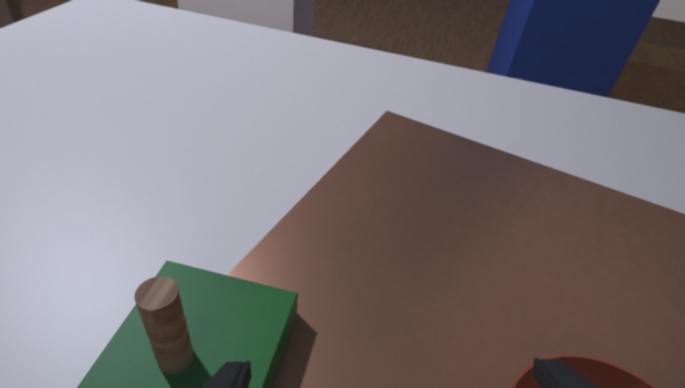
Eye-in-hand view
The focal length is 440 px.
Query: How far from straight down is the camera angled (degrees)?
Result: 49 degrees.
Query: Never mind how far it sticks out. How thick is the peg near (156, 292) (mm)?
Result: 16 mm.
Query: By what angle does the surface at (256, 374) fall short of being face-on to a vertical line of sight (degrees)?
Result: 0 degrees.
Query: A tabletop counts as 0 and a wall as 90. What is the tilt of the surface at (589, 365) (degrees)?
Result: 79 degrees.
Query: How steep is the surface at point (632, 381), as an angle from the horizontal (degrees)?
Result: 81 degrees.
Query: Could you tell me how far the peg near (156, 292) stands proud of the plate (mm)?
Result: 49 mm.
